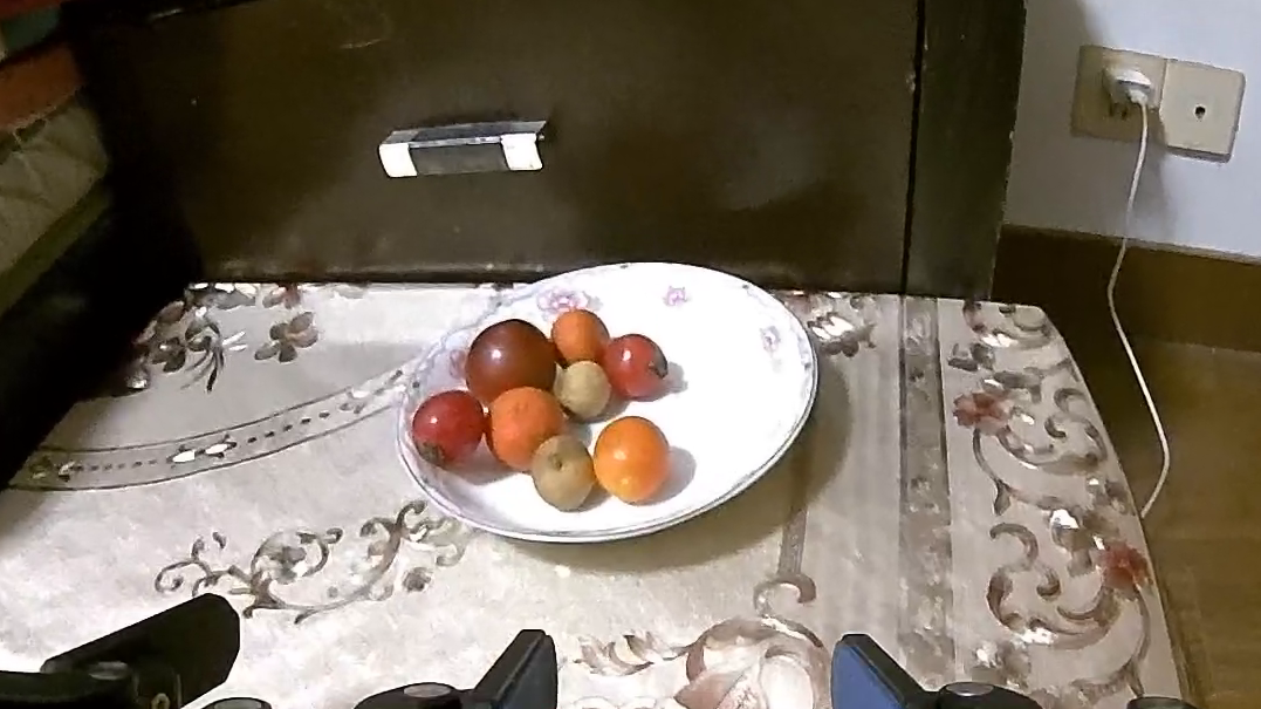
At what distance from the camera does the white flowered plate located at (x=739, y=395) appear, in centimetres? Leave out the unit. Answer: 38
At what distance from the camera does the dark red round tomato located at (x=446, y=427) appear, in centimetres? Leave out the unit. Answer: 34
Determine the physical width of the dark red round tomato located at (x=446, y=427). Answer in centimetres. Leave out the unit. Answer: 3
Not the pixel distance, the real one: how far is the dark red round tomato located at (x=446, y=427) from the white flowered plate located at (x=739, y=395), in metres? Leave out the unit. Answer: 0.13
